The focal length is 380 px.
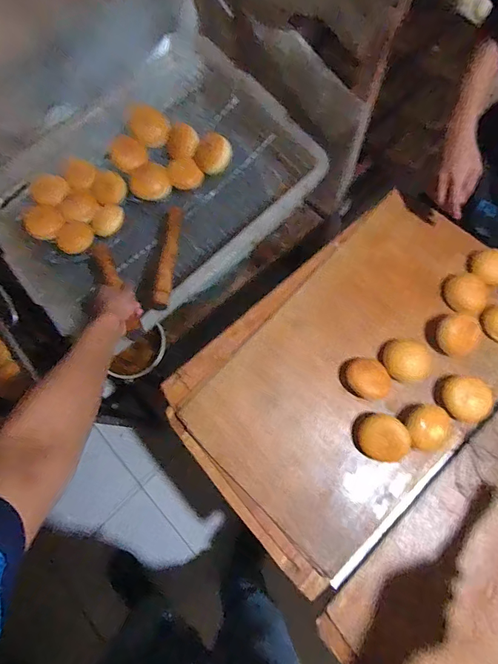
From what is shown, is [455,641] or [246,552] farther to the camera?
[246,552]

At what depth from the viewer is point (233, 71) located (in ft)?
2.757

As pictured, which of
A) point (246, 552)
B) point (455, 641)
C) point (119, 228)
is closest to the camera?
point (455, 641)

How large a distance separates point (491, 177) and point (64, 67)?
1004mm

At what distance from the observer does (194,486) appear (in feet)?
4.777

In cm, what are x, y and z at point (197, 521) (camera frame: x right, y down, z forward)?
(-19.1, 69.5, 142.2)

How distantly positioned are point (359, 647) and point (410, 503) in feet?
0.808

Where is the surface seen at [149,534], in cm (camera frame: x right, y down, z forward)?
(-36.7, 73.9, 141.0)

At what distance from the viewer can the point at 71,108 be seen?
36.47 inches

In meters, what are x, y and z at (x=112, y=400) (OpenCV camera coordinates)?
(-0.523, 0.262, 1.452)

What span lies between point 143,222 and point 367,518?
75.9 cm

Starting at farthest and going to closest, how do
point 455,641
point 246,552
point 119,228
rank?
point 246,552
point 119,228
point 455,641

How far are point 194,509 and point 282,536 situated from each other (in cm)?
83.1

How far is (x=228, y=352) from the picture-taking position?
2.613 feet

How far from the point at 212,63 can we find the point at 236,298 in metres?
0.621

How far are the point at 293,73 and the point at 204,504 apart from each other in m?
1.408

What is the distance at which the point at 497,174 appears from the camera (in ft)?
2.642

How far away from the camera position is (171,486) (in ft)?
4.793

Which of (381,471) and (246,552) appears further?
(246,552)

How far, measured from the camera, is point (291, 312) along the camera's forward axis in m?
0.818

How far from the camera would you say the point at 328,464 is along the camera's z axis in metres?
0.723

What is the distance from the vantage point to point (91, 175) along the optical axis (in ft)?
2.765

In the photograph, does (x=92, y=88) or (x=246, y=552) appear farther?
(x=246, y=552)
